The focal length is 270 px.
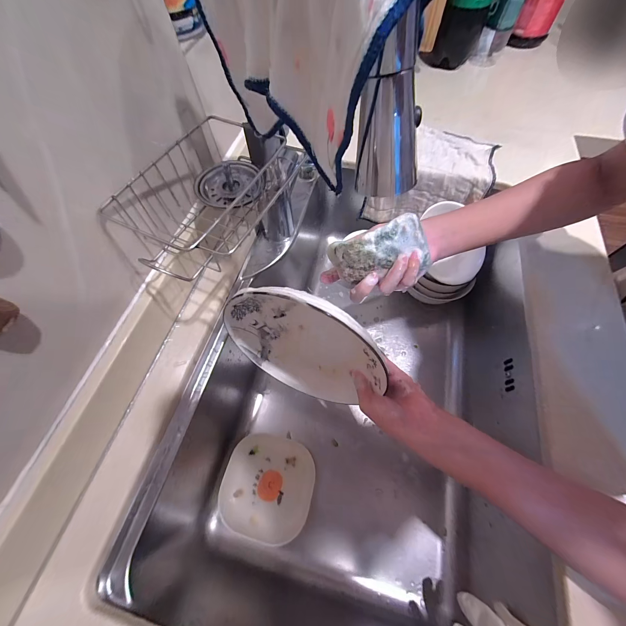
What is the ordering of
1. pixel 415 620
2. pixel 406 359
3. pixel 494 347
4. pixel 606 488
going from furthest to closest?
pixel 406 359 > pixel 494 347 > pixel 415 620 > pixel 606 488

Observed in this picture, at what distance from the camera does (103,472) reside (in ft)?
0.953

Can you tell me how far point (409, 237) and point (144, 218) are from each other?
28.8 cm

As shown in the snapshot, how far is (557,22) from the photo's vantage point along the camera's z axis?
2.257ft

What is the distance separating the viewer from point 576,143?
20.76 inches

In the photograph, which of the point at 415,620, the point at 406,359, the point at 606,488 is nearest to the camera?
the point at 606,488

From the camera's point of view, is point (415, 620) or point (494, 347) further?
point (494, 347)

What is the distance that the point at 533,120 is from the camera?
1.800 ft

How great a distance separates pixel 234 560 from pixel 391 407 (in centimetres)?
34.1

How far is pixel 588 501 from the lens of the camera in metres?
0.237

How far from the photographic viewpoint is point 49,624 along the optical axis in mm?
235

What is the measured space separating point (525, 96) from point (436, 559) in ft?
2.985

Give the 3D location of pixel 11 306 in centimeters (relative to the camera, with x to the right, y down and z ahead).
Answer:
(-20.9, -0.5, 18.5)

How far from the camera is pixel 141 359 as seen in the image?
34.3 centimetres

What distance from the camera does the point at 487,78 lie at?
0.624m

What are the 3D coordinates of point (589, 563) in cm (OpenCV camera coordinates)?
(22.5, 20.4, 21.8)

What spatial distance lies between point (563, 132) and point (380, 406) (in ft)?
2.168

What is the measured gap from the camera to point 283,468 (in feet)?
1.485

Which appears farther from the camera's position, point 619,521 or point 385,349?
point 385,349

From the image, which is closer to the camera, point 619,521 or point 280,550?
point 619,521

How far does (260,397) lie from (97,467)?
0.258 m

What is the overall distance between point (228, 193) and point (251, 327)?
16.6 centimetres

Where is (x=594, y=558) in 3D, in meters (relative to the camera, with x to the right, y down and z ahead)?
(0.228, 0.199, 0.217)
